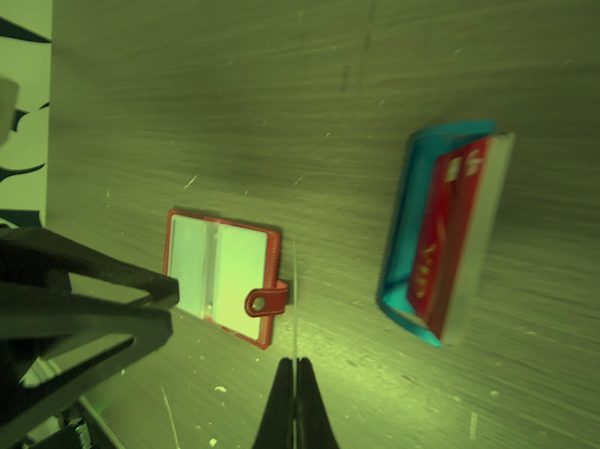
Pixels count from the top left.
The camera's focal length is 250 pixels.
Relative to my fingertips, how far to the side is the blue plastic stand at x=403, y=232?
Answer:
It's 6.4 cm to the right.
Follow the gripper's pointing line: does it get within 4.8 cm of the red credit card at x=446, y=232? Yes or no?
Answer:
no
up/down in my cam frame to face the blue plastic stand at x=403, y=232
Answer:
Up, in its own frame.
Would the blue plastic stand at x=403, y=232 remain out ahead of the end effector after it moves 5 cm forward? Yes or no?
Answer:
yes
